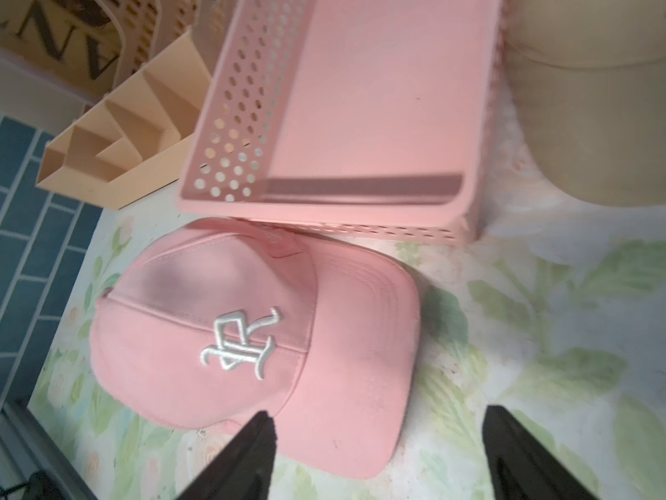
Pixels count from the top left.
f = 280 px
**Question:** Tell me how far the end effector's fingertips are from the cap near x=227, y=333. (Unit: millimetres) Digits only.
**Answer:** 125

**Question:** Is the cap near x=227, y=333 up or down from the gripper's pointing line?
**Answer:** down

